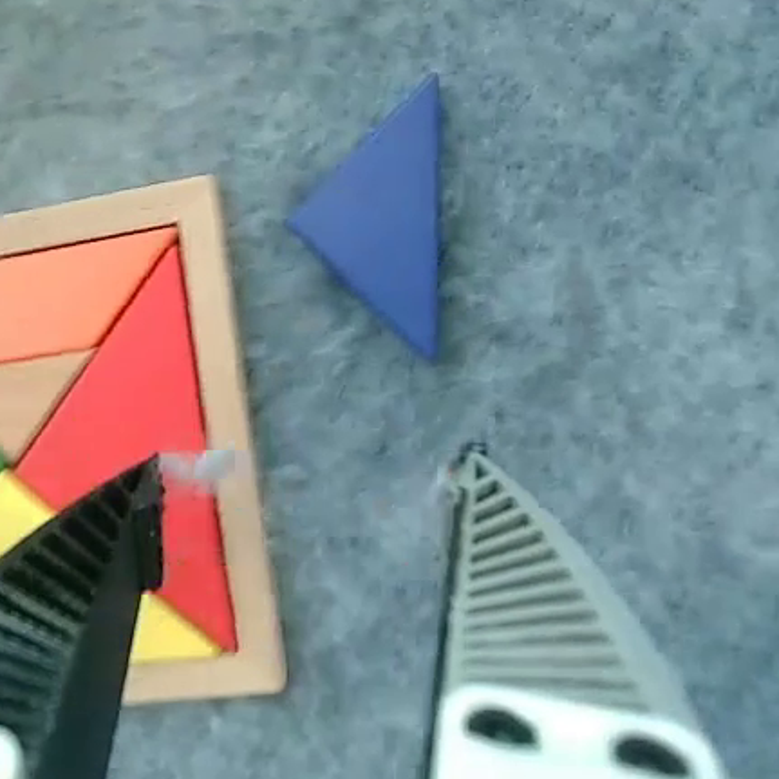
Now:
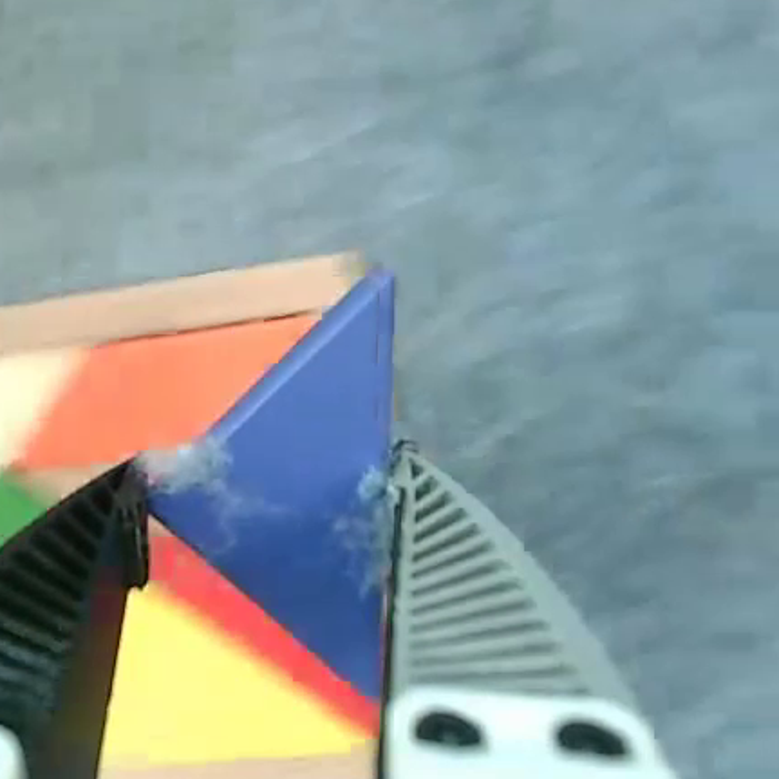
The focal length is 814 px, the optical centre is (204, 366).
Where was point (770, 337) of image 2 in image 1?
[573, 243]
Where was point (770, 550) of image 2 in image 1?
[599, 447]
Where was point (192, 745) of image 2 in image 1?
hidden
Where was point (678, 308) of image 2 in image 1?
[489, 221]
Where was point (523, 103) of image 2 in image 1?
[347, 56]
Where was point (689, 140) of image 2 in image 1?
[484, 78]
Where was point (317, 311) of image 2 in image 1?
[177, 223]
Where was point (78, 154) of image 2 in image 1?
out of view
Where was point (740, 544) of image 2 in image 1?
[569, 442]
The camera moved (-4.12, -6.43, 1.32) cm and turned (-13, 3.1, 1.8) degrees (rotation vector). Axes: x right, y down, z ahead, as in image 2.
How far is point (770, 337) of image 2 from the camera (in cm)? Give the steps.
Match in image 1: (573, 243)
Lens distortion: small
Corrected for the turn = (573, 243) rotated by (13, -3.1, -1.8) degrees = (535, 38)
Parallax in y = 38 - 337 = -299 px
Pixels from centre = 38 - 366 = -328 px
Depth = (focal length × move down - pixels from centre × move ahead) / parallax = (814 × (-6.43) - (-328) × 1.32) / (-299) = (-5234.02 - (-432.96)) / (-299) = -4801.06 / (-299) = 16.1 cm
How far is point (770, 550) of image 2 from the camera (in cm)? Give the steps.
Match in image 1: (599, 447)
Lens distortion: small
Corrected for the turn = (599, 447) rotated by (13, -3.1, -1.8) degrees = (547, 250)
Parallax in y = 250 - 550 = -300 px
Pixels from centre = 250 - 366 = -116 px
Depth = (focal length × move down - pixels from centre × move ahead) / parallax = (814 × (-6.43) - (-116) × 1.32) / (-300) = (-5234.02 - (-153.12)) / (-300) = -5080.9 / (-300) = 16.9 cm
